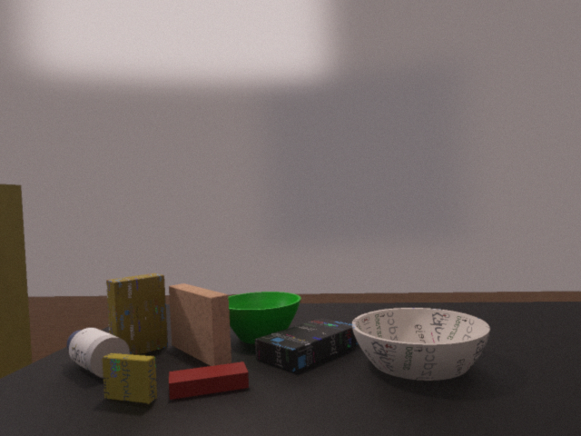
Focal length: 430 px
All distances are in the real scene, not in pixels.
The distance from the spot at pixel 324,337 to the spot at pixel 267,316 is 84 millimetres.
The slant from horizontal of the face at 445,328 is 64°.
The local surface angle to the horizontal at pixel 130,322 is 90°.
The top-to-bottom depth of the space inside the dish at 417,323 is 39 millimetres.
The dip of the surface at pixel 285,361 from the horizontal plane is 90°.
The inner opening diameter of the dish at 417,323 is 142 millimetres.
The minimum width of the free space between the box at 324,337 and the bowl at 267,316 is 16 millimetres.
